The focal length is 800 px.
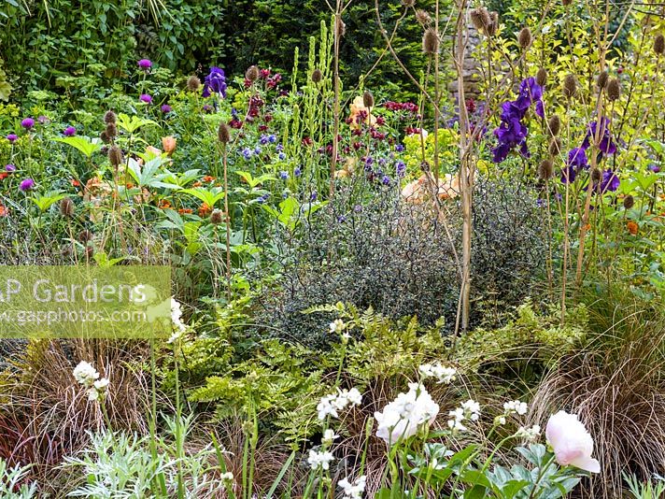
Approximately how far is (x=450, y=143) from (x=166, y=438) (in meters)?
2.38

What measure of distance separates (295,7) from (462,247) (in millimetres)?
5113

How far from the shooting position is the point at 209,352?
253 cm

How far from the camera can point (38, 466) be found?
2180 millimetres

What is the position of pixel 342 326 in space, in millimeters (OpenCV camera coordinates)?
(18, 142, 1482)

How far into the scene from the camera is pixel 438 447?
1649mm

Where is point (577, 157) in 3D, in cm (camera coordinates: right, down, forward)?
(87, -32, 285)

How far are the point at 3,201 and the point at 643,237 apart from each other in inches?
109

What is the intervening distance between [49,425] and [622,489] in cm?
158

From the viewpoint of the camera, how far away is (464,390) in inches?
93.7

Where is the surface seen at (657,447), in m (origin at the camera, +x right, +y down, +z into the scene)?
(0.87, 0.53, 2.17)

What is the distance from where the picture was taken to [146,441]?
85.2 inches

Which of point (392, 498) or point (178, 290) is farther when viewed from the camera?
point (178, 290)

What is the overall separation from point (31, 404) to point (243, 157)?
1.90 meters

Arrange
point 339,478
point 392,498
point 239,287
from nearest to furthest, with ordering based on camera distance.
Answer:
point 392,498, point 339,478, point 239,287

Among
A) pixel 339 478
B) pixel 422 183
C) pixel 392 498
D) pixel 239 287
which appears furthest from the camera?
pixel 422 183

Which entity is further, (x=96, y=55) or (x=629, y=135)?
(x=96, y=55)

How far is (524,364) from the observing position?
8.34 feet

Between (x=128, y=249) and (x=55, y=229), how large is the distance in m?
0.93

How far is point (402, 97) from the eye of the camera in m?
7.11

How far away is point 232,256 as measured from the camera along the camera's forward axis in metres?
3.28

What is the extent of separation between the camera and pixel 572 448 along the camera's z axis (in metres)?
1.36

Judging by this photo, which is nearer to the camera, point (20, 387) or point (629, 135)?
point (20, 387)
